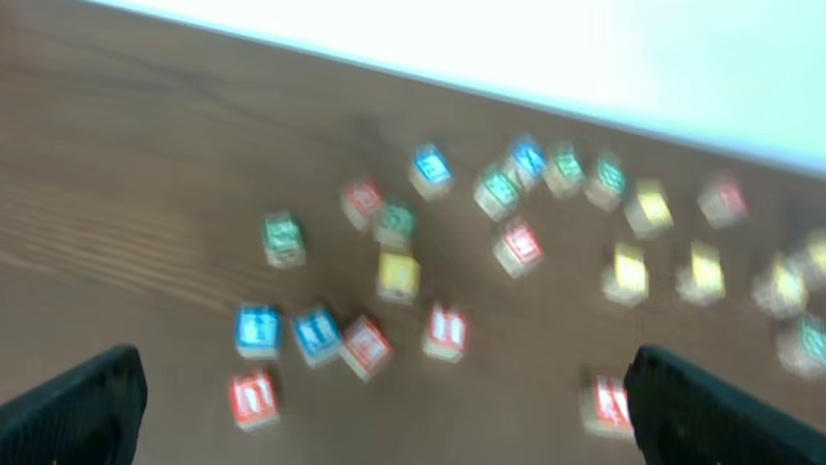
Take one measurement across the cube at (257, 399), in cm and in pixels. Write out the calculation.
True size ≈ 3.3 cm
Edge pixels: (231, 406), (275, 395)
Apparent size = √((275 − 231)² + (406 − 395)²) = 45 px
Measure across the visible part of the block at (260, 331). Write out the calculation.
True size ≈ 3.5 cm
Edge pixels: (236, 331), (280, 331)
Apparent size = 280 − 236 = 44 px
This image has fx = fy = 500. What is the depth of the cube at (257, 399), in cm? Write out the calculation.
Distance = focal length × true size ÷ apparent size = 500 × 3.3 ÷ 45 = 36.7 cm
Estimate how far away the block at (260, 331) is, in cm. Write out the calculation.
Distance = focal length × true size ÷ apparent size = 500 × 3.5 ÷ 44 = 39.8 cm
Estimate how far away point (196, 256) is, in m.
0.461
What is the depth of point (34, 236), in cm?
44.8
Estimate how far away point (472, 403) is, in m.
0.425
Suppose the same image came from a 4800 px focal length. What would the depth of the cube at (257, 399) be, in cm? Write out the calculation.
Distance = focal length × true size ÷ apparent size = 4800 × 3.3 ÷ 45 = 352.0 cm
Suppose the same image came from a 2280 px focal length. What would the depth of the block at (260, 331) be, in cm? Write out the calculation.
Distance = focal length × true size ÷ apparent size = 2280 × 3.5 ÷ 44 = 181.4 cm
